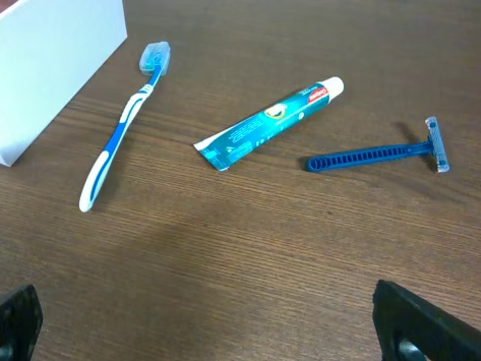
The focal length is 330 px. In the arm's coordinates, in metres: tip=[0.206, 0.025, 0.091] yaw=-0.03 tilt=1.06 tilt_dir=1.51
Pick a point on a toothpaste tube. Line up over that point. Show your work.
Toothpaste tube: pixel (225, 147)
Spot straight below the gripper: (188, 358)
Offset right in the image ≈ 0.024 m
Offset up in the image ≈ 0.144 m
Image right, in the arm's axes = (cos(yaw), sin(yaw)) = (cos(-0.03), sin(-0.03)) = (1.000, -0.030)
Image up, in the arm's axes = (-sin(yaw), cos(yaw)) = (0.030, 1.000)
Move = offset right × image right + offset up × image up = 0.024 × (1.000, -0.030) + 0.144 × (0.030, 1.000) = (0.028, 0.143) m
Target = tip + move = (0.206, 0.025) + (0.028, 0.143) = (0.234, 0.168) m
Distance to move = √(0.028² + 0.143²) = 0.146 m
Already lined up (within 0.02 m)? 0.146 ≥ 0.02, so no
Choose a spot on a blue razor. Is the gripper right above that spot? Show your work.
Blue razor: pixel (371, 156)
Spot straight below the gripper: (188, 358)
Offset right in the image ≈ 0.141 m
Offset up in the image ≈ 0.143 m
Image right, in the arm's axes = (cos(yaw), sin(yaw)) = (cos(-0.03), sin(-0.03)) = (1.000, -0.030)
Image up, in the arm's axes = (-sin(yaw), cos(yaw)) = (0.030, 1.000)
Move = offset right × image right + offset up × image up = 0.141 × (1.000, -0.030) + 0.143 × (0.030, 1.000) = (0.145, 0.139) m
Target = tip + move = (0.206, 0.025) + (0.145, 0.139) = (0.351, 0.164) m
Distance to move = √(0.145² + 0.139²) = 0.201 m
Lined up (within 0.02 m)? 0.201 ≥ 0.02, so no
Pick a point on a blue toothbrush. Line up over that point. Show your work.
Blue toothbrush: pixel (155, 59)
Spot straight below the gripper: (188, 358)
Offset right in the image ≈ -0.039 m
Offset up in the image ≈ 0.251 m
Image right, in the arm's axes = (cos(yaw), sin(yaw)) = (cos(-0.03), sin(-0.03)) = (1.000, -0.030)
Image up, in the arm's axes = (-sin(yaw), cos(yaw)) = (0.030, 1.000)
Move = offset right × image right + offset up × image up = -0.039 × (1.000, -0.030) + 0.251 × (0.030, 1.000) = (-0.031, 0.252) m
Target = tip + move = (0.206, 0.025) + (-0.031, 0.252) = (0.175, 0.277) m
Distance to move = √((-0.031)² + 0.252²) = 0.254 m
Already lined up (within 0.02 m)? 0.254 ≥ 0.02, so no
